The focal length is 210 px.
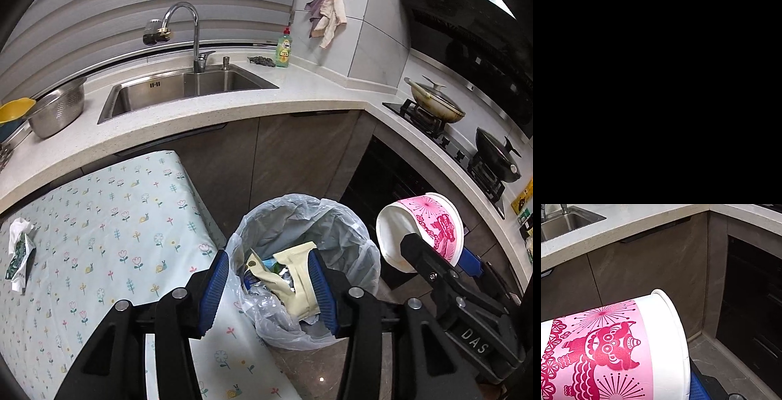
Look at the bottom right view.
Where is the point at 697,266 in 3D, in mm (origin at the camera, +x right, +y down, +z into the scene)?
(161, -151, 903)

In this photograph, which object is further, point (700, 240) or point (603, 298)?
point (700, 240)

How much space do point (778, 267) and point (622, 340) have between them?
2.327 ft

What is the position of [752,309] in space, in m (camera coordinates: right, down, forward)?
(0.391, 0.030, 0.842)

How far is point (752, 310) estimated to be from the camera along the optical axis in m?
0.844

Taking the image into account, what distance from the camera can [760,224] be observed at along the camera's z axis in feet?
1.996

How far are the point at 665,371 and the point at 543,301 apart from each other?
57.2 centimetres

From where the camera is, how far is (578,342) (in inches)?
3.79

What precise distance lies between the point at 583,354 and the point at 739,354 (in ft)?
3.511

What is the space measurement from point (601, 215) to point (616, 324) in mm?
699

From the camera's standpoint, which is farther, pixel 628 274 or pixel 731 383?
pixel 731 383

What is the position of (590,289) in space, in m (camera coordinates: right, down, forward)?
(-0.218, -0.040, 0.633)

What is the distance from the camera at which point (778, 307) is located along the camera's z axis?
71.9 centimetres

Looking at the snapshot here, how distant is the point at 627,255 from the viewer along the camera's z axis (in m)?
0.655

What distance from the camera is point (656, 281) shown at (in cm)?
79.2

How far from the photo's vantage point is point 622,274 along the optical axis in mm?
681

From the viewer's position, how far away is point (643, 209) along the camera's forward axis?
690 mm

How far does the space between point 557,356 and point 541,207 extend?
948 millimetres

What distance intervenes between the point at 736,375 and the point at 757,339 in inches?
10.52

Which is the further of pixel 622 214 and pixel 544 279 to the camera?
pixel 622 214

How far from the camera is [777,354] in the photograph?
79.5cm

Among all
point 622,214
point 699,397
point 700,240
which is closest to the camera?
point 699,397

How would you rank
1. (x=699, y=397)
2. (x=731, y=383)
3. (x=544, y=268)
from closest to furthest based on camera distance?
(x=699, y=397) < (x=544, y=268) < (x=731, y=383)
